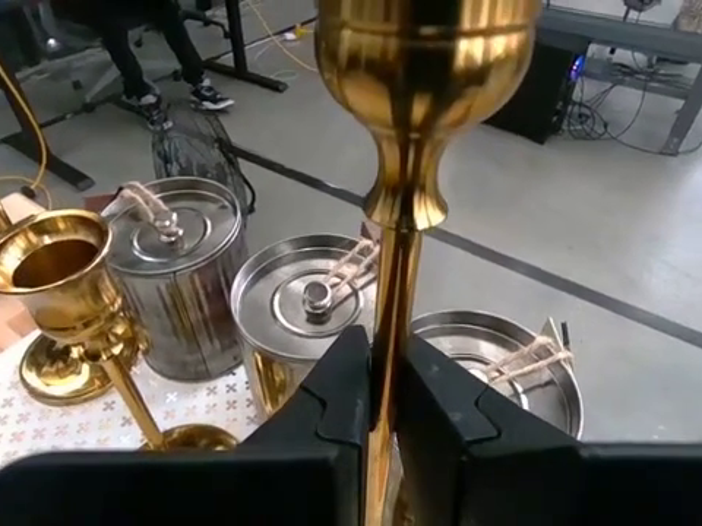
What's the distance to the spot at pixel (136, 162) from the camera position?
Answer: 2.36 metres
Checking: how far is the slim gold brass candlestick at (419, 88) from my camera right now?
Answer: 0.07 metres
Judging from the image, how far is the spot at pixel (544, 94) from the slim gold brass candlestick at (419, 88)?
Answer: 2.87 metres
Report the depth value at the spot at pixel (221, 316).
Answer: 0.25 metres
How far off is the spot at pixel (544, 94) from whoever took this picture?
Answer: 2.59 metres
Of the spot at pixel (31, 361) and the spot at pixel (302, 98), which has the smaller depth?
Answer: the spot at pixel (31, 361)
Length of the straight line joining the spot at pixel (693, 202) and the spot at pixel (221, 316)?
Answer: 2.71 metres
